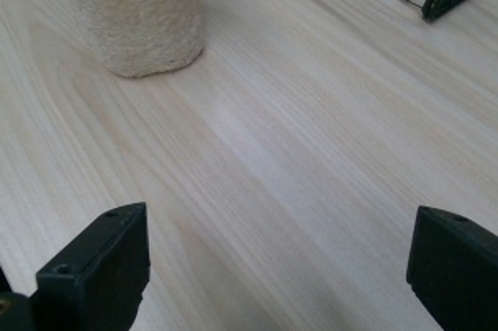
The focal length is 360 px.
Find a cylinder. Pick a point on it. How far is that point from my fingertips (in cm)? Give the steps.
Where the fingertips would meet: at (271, 217), depth: about 11.2 cm
Cylinder: at (143, 38), depth: about 16.5 cm
Ahead = object depth - fingertip depth = 16.5 - 11.2 = 5.3 cm
Right of the fingertips: about -5.5 cm
Down from the fingertips: about -8.0 cm
Total distance = sqrt(ahead^2 + right^2 + down^2) = sqrt(5.3^2 + (-5.5)^2 + (-8.0)^2) = 11.1 cm
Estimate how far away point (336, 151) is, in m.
0.163
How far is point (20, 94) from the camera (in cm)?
18.3
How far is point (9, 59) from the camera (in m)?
0.193
